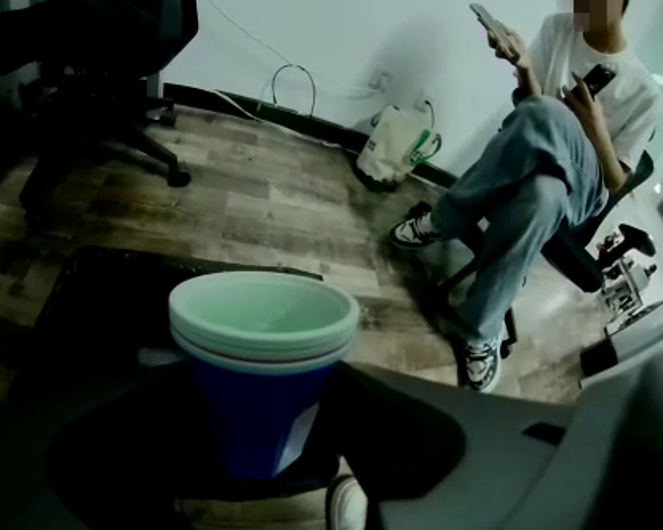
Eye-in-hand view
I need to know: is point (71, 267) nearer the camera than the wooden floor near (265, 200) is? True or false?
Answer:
True
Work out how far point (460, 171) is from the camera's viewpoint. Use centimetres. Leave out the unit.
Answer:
143.0
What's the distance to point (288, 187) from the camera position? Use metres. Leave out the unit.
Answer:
0.787
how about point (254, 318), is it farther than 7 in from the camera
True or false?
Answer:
False
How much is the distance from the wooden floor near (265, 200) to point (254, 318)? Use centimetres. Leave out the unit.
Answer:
66.7
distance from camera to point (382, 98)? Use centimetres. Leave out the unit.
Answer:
98.0
